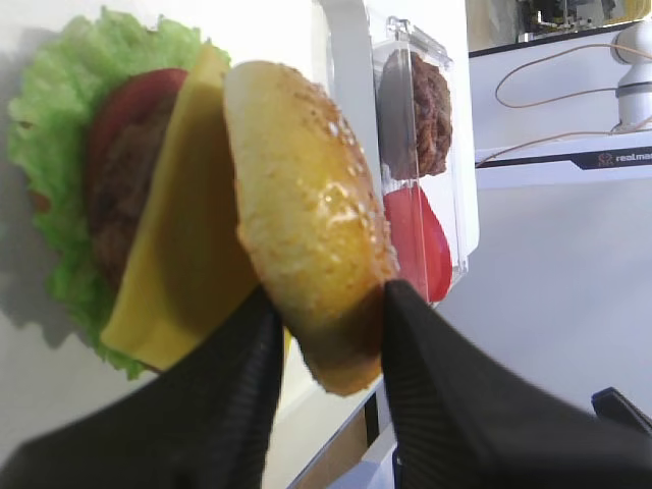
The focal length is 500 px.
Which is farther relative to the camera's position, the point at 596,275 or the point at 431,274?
the point at 596,275

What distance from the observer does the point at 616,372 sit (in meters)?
1.497

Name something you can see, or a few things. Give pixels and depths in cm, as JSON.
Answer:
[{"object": "cheese", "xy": [177, 265], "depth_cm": 12.0}]

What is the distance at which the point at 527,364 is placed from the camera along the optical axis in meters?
1.610

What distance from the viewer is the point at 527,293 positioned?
159.2cm

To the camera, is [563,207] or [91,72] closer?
[91,72]

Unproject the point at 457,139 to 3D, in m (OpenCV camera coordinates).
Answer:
(0.168, -0.105, 0.647)

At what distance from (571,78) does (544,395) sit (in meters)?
1.410

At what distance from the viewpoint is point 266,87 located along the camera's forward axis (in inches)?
4.36

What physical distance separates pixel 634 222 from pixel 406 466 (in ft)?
5.228

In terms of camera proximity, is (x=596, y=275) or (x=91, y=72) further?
(x=596, y=275)

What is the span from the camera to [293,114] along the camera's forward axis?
0.355 ft

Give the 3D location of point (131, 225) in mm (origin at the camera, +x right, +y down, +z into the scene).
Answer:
(-47, 1, 121)

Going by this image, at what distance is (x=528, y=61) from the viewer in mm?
1358

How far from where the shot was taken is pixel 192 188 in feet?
0.412

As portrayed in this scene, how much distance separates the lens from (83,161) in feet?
0.429

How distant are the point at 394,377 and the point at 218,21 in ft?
0.575

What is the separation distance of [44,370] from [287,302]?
8.7 centimetres
